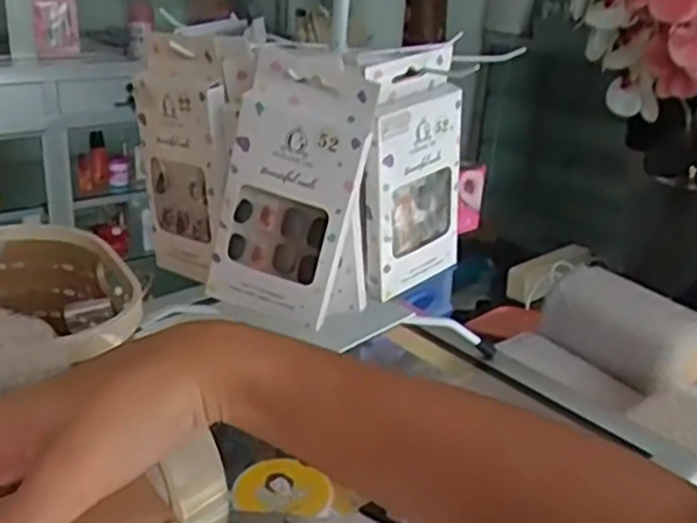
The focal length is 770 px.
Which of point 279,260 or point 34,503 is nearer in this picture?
point 34,503

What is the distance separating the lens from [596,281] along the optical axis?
2.527 feet

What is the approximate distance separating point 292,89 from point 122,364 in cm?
19.8

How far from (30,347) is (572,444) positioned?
9.80 inches

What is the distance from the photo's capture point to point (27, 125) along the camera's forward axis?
5.457 feet

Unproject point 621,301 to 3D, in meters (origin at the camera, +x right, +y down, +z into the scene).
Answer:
(0.271, 0.040, 0.758)

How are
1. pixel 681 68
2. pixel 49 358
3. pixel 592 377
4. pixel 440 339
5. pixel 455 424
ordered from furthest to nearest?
pixel 681 68 > pixel 592 377 > pixel 440 339 > pixel 49 358 > pixel 455 424

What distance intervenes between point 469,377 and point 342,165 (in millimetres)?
246

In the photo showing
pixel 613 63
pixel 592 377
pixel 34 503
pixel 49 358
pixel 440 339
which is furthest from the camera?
pixel 613 63

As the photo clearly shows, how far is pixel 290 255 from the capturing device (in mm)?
424

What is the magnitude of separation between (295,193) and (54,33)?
5.401 feet

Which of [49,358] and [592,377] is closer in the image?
[49,358]

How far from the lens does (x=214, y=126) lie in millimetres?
417

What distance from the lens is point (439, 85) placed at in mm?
451

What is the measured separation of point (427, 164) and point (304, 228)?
8.9 cm

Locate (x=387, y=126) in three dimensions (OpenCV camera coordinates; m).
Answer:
(0.021, -0.073, 0.417)

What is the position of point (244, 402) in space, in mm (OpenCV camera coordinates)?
(-38, 51, 279)

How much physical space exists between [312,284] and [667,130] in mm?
932

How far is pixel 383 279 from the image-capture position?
1.522ft

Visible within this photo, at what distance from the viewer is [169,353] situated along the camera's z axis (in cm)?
26.3

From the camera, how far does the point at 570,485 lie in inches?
10.49

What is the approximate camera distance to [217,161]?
424mm

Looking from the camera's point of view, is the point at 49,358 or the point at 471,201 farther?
the point at 471,201
